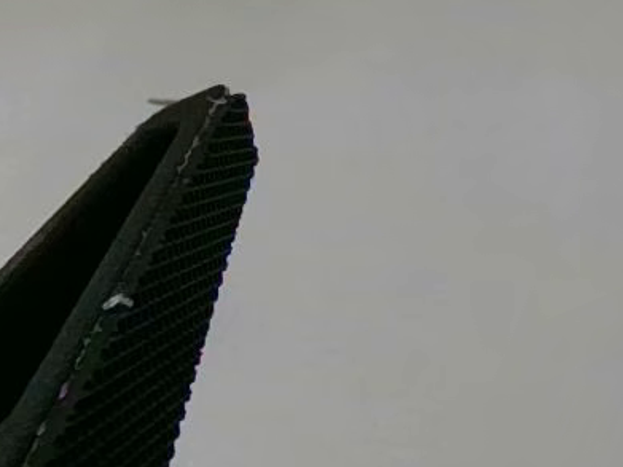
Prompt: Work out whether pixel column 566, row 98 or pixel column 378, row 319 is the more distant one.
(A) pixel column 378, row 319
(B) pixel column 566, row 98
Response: B

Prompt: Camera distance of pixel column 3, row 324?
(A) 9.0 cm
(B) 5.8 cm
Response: A

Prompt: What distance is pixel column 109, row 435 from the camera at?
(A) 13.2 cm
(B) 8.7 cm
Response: B

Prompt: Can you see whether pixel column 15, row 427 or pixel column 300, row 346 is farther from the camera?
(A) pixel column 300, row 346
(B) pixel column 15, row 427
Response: A

